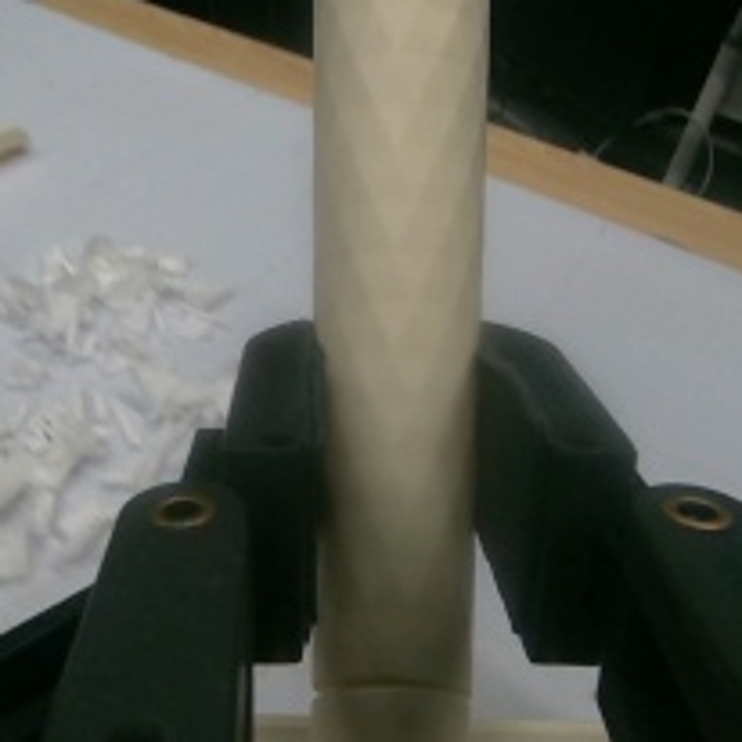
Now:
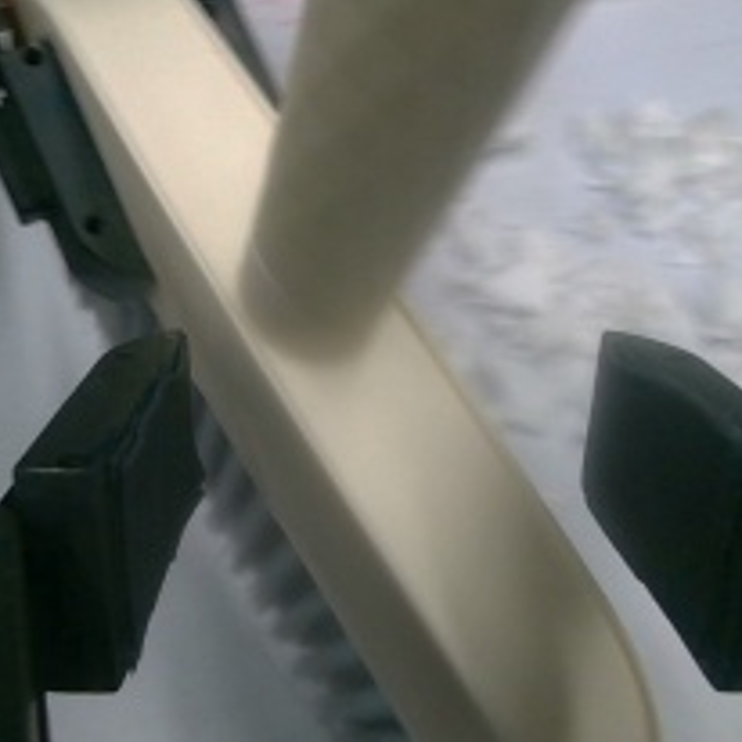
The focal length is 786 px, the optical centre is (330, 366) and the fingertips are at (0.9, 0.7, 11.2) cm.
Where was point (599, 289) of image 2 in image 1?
[47, 426]
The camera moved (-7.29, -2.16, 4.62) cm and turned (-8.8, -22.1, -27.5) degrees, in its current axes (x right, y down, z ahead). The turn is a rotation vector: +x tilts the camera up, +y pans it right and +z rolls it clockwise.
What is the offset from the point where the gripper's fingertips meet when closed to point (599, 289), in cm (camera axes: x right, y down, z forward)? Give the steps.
Same point in image 1: (47, 426)
Lens distortion: small
Corrected for the turn = (47, 426) rotated by (8.8, 22.1, 27.5) degrees = (382, 247)
Parallax in x = 382 − 599 = -217 px
Pixels from centre = 382 − 330 = 52 px
Depth = (focal length × move right − pixels from centre × move ahead) / parallax = (786 × (-7.29) − 52 × 4.62) / (-217) = (-5729.94 − 240.24) / (-217) = -5970.18 / (-217) = 27.5 cm
Right of the camera = (x − centre x) × depth / focal length = (599 − 330) × 27.5 / 786 = 9.4 cm
Down from the camera = (y − centre y) × depth / focal length = (289 − 366) × 27.5 / 786 = -2.7 cm
Offset = (right, down, depth) − fingertips = (9.4, -2.7, 27.5) − (0.9, 0.7, 11.2) = (8.5, -3.4, 16.3) cm
Between the fingers? no
